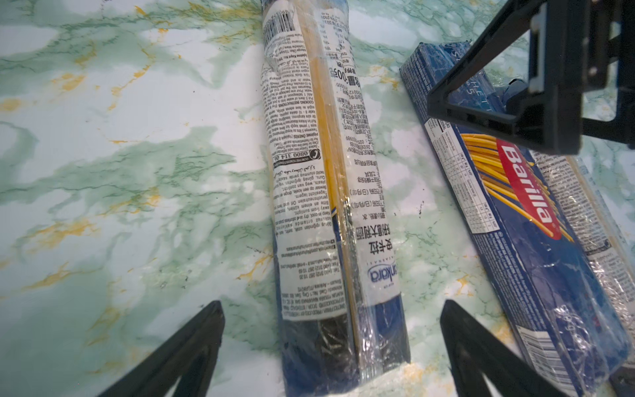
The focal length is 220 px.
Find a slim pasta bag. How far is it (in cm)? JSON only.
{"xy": [342, 323], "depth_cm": 12.0}
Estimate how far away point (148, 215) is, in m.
0.137
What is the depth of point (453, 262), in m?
0.183
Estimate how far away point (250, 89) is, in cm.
17.8
